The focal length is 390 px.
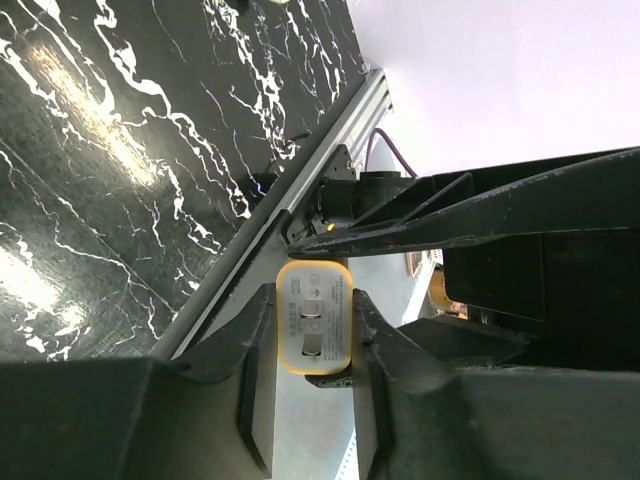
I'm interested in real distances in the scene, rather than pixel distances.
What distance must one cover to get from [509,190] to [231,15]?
39.8 cm

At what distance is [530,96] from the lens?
25.01 inches

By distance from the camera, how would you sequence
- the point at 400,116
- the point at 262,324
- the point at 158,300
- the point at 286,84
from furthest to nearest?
the point at 400,116 → the point at 286,84 → the point at 158,300 → the point at 262,324

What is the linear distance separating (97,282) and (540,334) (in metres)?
0.315

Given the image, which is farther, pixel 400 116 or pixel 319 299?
pixel 400 116

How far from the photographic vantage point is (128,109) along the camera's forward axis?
32.5cm

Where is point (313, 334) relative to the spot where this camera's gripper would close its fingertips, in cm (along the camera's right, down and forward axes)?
(-0.1, 1.3, -1.2)

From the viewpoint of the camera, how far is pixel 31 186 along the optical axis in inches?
10.66

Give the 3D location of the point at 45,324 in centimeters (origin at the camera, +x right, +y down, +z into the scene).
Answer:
(-20.4, 6.0, 28.6)

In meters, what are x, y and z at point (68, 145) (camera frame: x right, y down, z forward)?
(-0.189, -0.073, 0.288)

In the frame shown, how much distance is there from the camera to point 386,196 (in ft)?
1.570

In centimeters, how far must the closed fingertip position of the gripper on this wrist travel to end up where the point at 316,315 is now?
1.4

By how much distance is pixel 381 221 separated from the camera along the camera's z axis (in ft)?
0.537

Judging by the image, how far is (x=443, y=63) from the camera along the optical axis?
66.3cm

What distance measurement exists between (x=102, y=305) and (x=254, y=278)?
183 mm

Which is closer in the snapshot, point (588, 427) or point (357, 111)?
point (588, 427)

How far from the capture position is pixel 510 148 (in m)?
0.724

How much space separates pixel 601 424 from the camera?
0.032 meters

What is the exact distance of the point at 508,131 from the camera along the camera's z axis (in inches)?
27.58

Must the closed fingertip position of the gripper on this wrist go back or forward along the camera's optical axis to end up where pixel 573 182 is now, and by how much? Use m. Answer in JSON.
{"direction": "back", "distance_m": 0.039}

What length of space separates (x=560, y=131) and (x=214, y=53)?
22.69 inches

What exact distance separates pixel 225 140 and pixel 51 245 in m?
0.199

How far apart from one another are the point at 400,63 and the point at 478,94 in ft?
0.486

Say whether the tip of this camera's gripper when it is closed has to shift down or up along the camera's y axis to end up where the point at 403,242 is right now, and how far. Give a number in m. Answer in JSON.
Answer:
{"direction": "up", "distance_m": 0.020}

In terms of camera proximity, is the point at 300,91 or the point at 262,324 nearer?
the point at 262,324

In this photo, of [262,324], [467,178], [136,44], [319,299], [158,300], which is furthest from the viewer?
[158,300]

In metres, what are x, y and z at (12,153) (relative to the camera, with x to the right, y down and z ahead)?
(-0.208, -0.061, 0.260)
